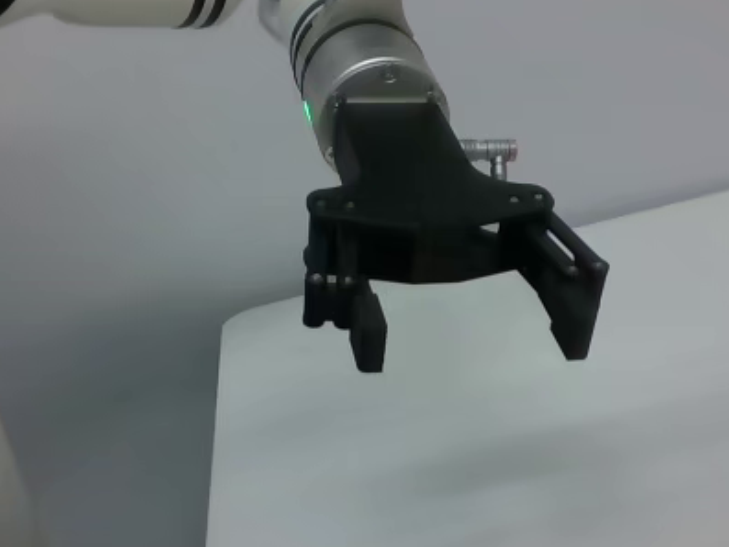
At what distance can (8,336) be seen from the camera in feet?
2.959

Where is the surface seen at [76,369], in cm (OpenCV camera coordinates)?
(-23.8, 8.0, 91.7)

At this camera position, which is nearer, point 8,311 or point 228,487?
point 228,487

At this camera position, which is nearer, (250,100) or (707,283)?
(707,283)

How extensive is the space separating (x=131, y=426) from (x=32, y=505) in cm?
11.6

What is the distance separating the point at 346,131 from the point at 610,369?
0.267 m

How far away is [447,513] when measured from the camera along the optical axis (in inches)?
22.10

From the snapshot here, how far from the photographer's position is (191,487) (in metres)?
0.969

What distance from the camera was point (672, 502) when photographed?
530 mm

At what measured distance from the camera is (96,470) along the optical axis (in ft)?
3.127

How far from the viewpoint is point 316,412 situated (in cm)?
70.3

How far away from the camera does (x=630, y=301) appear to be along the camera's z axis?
0.758 m

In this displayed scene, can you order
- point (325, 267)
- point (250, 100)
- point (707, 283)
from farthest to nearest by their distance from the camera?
1. point (250, 100)
2. point (707, 283)
3. point (325, 267)

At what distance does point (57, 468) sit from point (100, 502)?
0.048 meters

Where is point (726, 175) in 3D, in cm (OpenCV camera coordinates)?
(29.7, -8.0, 92.4)

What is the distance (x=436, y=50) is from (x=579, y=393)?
1.092 feet

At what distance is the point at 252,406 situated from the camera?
729 mm

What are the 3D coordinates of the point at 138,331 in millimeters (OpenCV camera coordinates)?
(-186, 48, 912)

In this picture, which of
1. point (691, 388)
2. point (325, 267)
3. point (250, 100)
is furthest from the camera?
point (250, 100)

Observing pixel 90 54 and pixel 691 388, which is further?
pixel 90 54

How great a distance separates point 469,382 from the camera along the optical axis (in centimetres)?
69.4

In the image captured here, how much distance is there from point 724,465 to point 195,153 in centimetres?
48.2

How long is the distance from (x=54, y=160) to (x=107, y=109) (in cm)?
5.8
